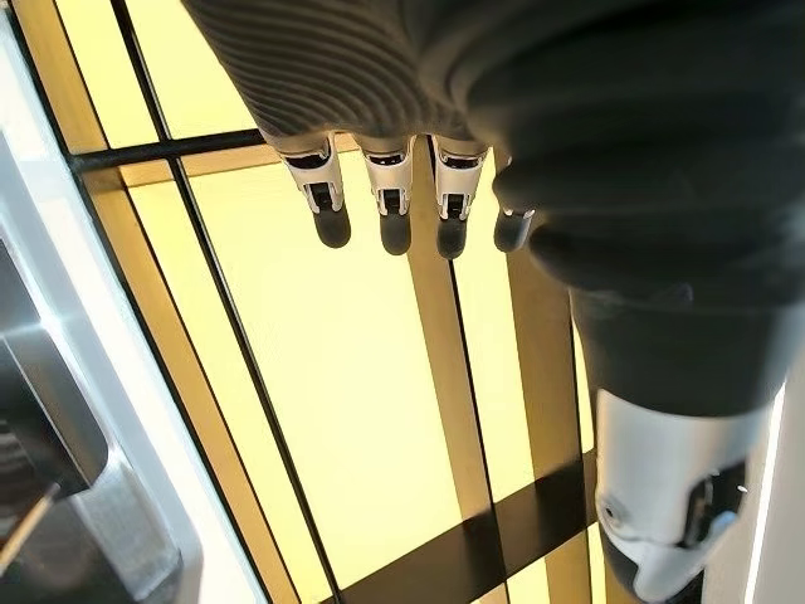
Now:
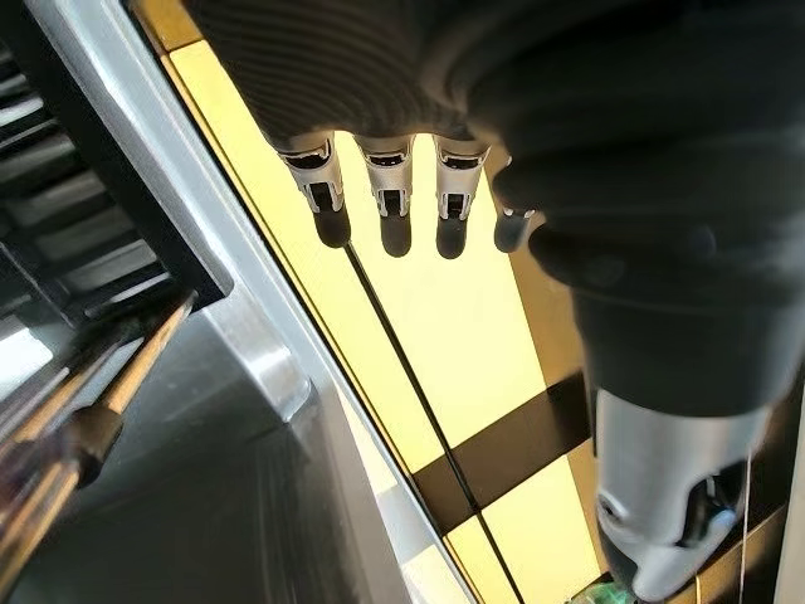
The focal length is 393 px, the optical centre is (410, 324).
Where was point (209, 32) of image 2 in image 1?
on the gripper
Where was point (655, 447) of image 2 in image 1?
on the gripper
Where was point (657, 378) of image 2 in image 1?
on the gripper
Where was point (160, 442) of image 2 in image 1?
out of view
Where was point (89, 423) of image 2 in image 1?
out of view
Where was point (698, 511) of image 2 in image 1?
on the gripper
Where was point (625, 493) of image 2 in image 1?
on the gripper
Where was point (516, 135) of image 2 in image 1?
on the gripper
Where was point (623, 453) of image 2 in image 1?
on the gripper
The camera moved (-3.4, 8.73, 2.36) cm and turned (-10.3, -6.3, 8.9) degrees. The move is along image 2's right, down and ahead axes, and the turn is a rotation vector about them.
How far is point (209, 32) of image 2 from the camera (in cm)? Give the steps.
Same point in image 1: it moves with the camera, so can't triangulate
Depth by eye: about 7.2 cm
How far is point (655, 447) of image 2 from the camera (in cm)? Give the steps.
Same point in image 1: it moves with the camera, so can't triangulate
Depth by eye: about 7.0 cm
